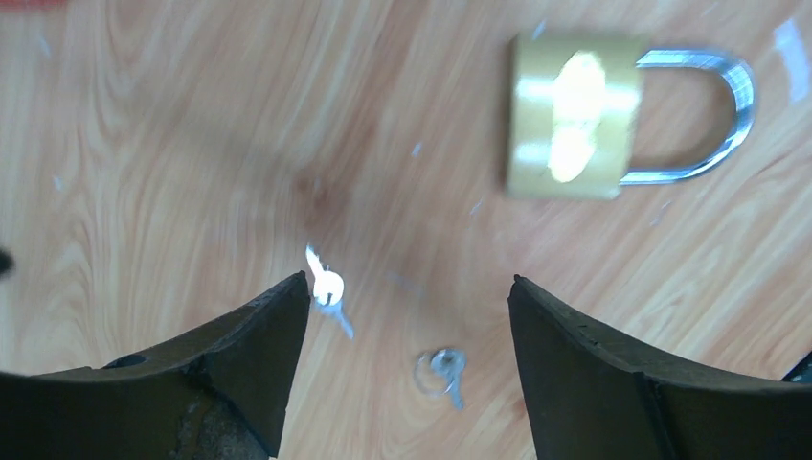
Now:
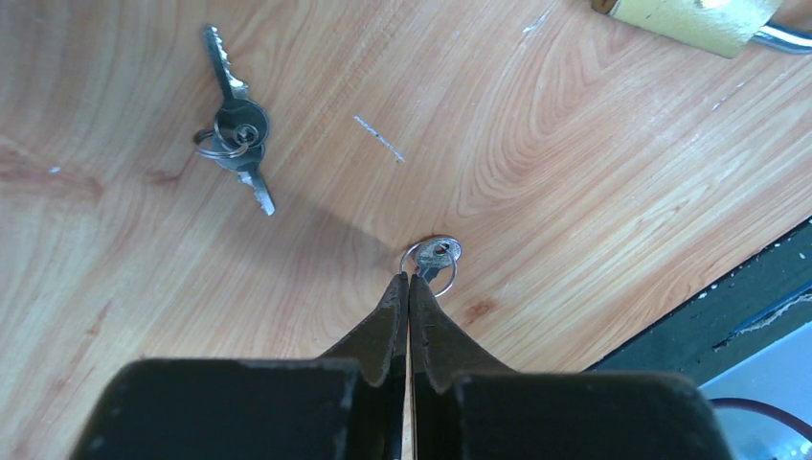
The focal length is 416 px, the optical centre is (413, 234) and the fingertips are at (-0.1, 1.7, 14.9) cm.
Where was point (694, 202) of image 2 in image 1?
[694, 294]
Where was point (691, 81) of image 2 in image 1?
[615, 213]
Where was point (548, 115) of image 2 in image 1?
[512, 252]
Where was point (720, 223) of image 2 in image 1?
[741, 311]
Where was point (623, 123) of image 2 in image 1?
[576, 248]
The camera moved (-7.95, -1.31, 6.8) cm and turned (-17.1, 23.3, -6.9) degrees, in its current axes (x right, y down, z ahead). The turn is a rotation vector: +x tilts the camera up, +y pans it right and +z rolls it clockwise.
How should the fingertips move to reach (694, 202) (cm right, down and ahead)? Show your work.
In image 1: (694, 294)
Lens distortion: small
Without the rotation = (694, 294) rotated by (17.1, -23.3, 6.9) degrees = (490, 187)
Parallax in x = 490 - 694 = -204 px
Pixels from centre = 490 - 413 = 77 px
Depth = (focal length * move right - pixels from centre * move ahead) / parallax = (416 * (-7.95) - 77 * 6.8) / (-204) = (-3307.2 - 523.6) / (-204) = -3830.8 / (-204) = 18.8 cm
Right of the camera ≈ 12.9 cm
Down from the camera ≈ -1.4 cm
Offset = (right, down, depth) - fingertips = (12.9, -1.4, 18.8) - (-0.1, 1.7, 14.9) = (13.0, -3.1, 3.9) cm
Is that point where the fingertips would close? no
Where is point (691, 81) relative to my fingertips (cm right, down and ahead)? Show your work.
In image 1: (615, 213)
Lens distortion: small
Without the rotation = (615, 213) rotated by (17.1, -23.3, 6.9) degrees = (445, 104)
Parallax in x = 445 - 691 = -246 px
Pixels from centre = 445 - 413 = 32 px
Depth = (focal length * move right - pixels from centre * move ahead) / parallax = (416 * (-7.95) - 32 * 6.8) / (-246) = (-3307.2 - 217.6) / (-246) = -3524.8 / (-246) = 14.3 cm
Right of the camera = (x - centre x) * depth / focal length = (691 - 413) * 14.3 / 416 = 9.6 cm
Down from the camera = (y - centre y) * depth / focal length = (81 - 234) * 14.3 / 416 = -5.3 cm
Offset = (right, down, depth) - fingertips = (9.6, -5.3, 14.3) - (-0.1, 1.7, 14.9) = (9.7, -7.0, -0.6) cm
Is that point where the fingertips would close? no
